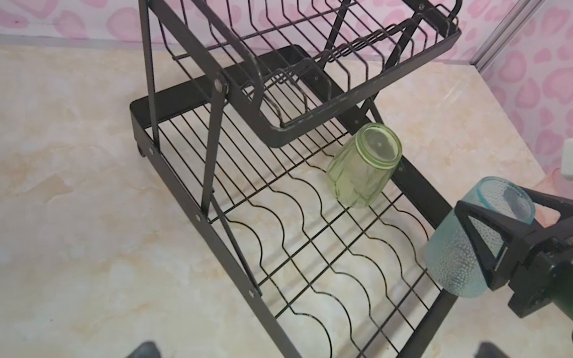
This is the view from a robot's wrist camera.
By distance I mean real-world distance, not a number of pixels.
the spot at 65,311 / the spot at 386,204 distance: 40 cm
est. distance the spot at 280,283 to the spot at 379,107: 37 cm
Distance (the spot at 453,354, the spot at 408,254): 13 cm
the spot at 408,254 distance from viewpoint: 47 cm
farther from lens, the spot at 379,107 or the spot at 65,311: the spot at 379,107
depth reading for the spot at 386,204: 50 cm
the spot at 441,235 camera depth: 37 cm
camera-to-spot at 453,354 distance: 42 cm
